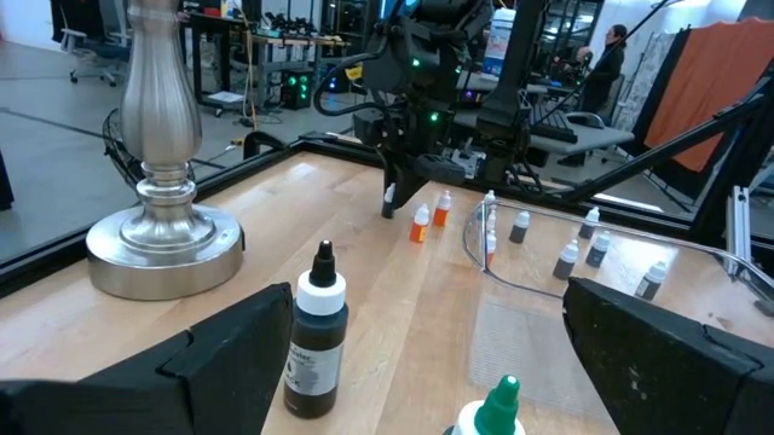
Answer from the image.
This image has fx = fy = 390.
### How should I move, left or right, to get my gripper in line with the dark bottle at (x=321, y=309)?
left

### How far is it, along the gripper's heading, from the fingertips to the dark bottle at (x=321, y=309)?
0.092 meters

